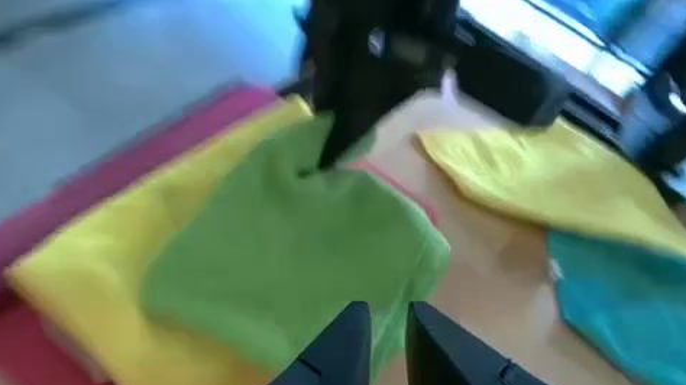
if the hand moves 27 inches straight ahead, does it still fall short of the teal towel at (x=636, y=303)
no
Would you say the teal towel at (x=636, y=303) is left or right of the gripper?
right
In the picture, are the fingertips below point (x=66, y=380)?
no
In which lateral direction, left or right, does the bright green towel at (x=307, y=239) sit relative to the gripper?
left
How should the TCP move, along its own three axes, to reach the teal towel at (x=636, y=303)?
10.4 inches to the right, 6.0 inches down, 12.0 inches forward
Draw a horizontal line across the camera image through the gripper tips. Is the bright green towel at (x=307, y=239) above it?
yes
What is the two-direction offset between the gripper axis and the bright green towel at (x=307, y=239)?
1.4 inches to the left, 1.5 inches down
